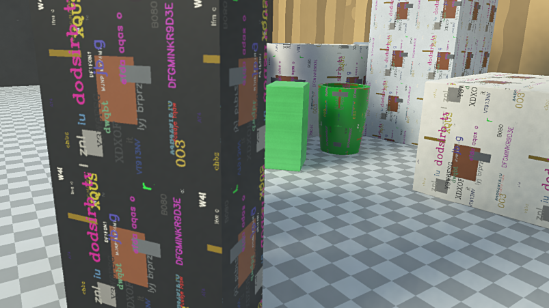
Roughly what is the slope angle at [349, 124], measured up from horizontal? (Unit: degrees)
85
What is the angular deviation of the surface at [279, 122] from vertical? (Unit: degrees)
0
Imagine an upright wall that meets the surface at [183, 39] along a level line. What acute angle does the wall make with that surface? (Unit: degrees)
0
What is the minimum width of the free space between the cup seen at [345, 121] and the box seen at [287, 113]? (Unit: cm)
3
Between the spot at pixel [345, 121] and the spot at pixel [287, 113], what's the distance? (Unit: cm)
8
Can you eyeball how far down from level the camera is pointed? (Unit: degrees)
16
